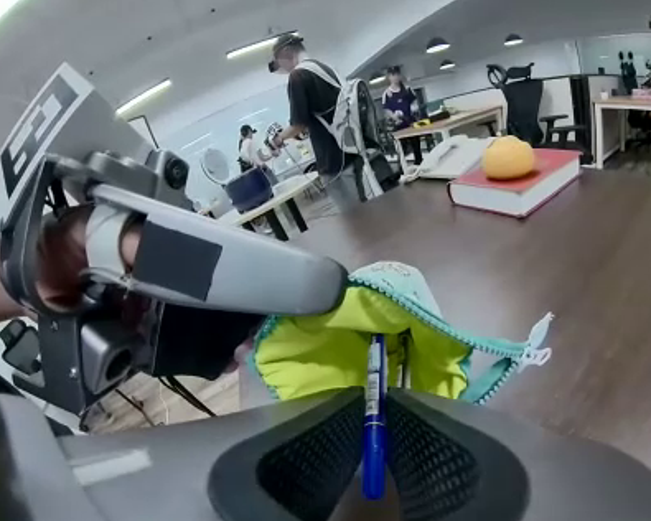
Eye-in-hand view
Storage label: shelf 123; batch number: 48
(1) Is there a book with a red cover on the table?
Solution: Yes, there is.
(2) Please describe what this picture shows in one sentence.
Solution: A gripper holds a blue pen at an open pouch with a bright yellow-green lining on a dark table, while a book with a round orange object on top and several people are visible in the room behind.
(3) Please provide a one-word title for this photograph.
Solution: Office
(4) Tell me if the spot at (363, 424) is farther away than the spot at (231, 147). Reply YES or NO.
Solution: NO.
(5) Distance, the spot at (421, 267) to the blue pen at (373, 411), in centimeters? Digits only.
Solution: 26.9
(6) So how far away from us is the blue pen at (373, 411) in this picture, in centimeters? Digits only.
Solution: 10.1
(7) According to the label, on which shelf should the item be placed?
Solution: Shelf 123
